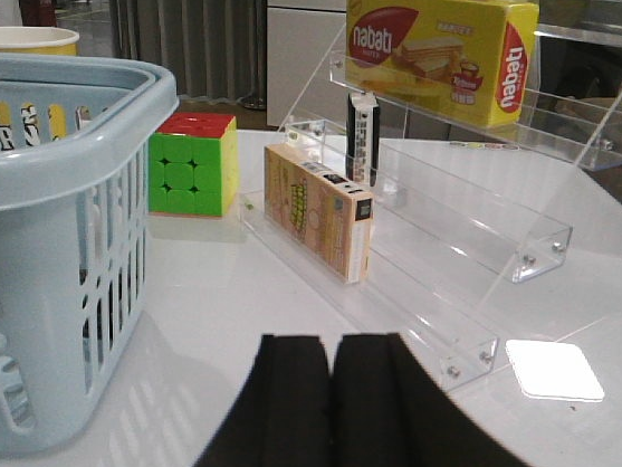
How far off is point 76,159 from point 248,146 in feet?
1.926

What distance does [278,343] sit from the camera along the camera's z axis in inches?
4.30

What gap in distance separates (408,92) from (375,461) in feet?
1.457

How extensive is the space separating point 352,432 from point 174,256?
458mm

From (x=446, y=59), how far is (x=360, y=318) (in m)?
0.220

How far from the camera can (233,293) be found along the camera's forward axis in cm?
47.2

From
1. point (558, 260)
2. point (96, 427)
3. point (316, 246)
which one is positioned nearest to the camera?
point (96, 427)

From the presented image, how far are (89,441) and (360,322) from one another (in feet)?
0.686

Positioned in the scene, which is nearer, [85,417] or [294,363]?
[294,363]

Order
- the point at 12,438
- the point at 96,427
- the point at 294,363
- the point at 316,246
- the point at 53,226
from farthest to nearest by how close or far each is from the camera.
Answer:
1. the point at 316,246
2. the point at 96,427
3. the point at 12,438
4. the point at 53,226
5. the point at 294,363

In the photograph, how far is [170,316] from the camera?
1.438 feet

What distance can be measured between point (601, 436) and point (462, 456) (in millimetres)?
331

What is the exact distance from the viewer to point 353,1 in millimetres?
517

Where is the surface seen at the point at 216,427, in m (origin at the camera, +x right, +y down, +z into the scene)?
(-0.058, 0.119, 0.342)

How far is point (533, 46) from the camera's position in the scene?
41.2 cm

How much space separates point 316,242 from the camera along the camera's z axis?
50.4cm

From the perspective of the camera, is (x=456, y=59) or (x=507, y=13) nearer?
(x=507, y=13)

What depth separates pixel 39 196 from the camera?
218 mm

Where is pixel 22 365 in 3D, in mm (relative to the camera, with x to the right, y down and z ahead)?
(-140, 64, 273)

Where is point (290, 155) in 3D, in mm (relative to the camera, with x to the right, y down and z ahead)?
(-19, -74, 525)

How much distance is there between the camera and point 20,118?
15.89 inches

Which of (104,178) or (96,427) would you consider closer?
(104,178)

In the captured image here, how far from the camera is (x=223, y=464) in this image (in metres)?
0.076
